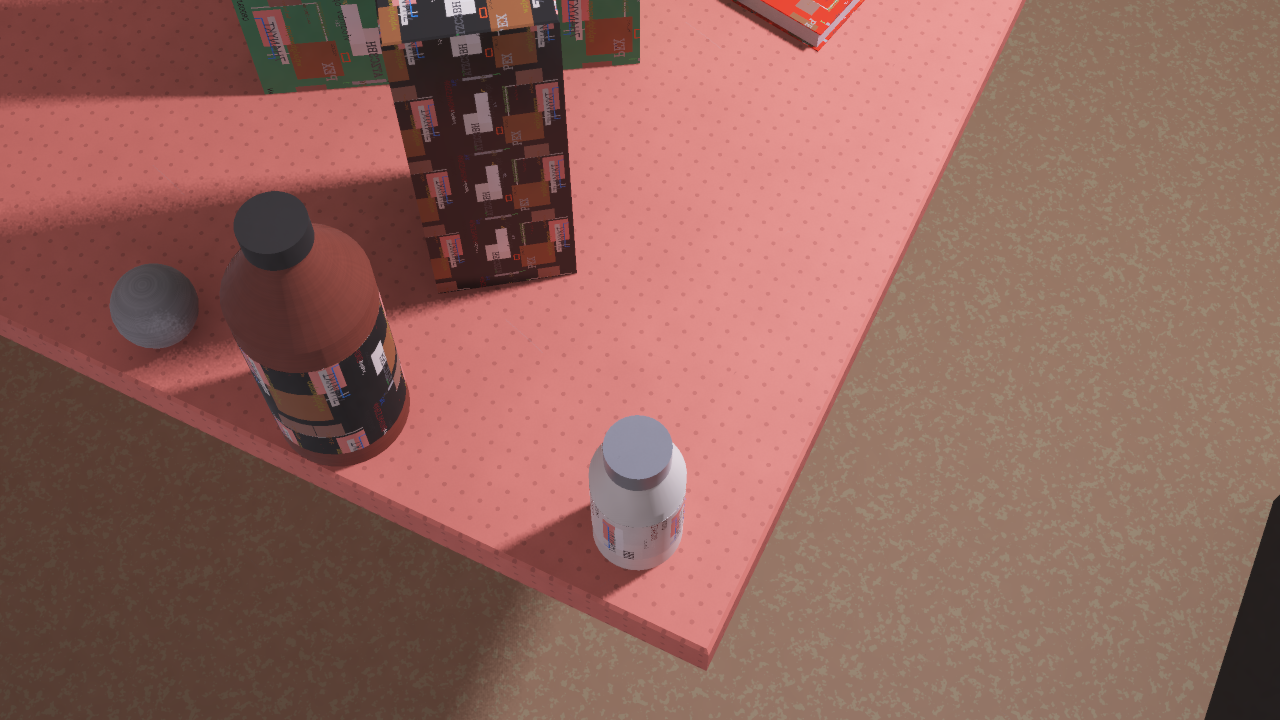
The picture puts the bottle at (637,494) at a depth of twenty-five inches.
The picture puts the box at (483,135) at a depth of twenty-six inches.
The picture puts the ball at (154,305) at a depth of twenty-nine inches.
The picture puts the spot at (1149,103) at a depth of sixty-three inches.
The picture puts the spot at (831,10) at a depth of thirty-four inches.
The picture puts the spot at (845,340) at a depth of thirty inches.
